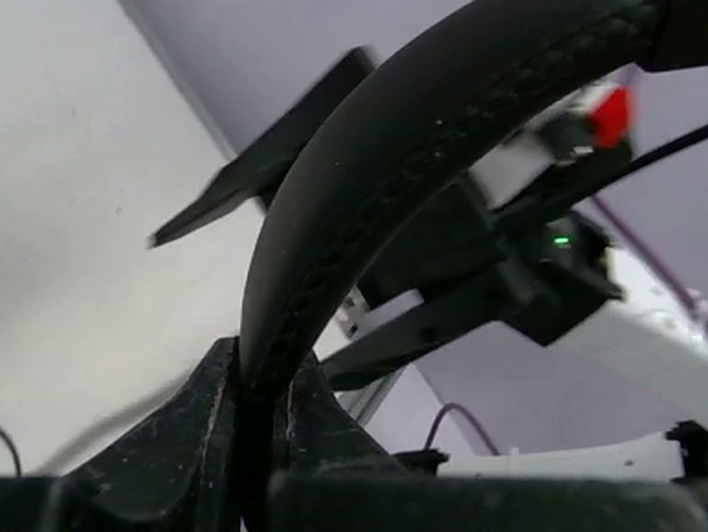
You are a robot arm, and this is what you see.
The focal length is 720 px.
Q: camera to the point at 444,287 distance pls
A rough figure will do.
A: 13in
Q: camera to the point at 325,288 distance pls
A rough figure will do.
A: 4in
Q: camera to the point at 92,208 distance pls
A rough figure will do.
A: 26in
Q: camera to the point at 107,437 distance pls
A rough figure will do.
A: 22in
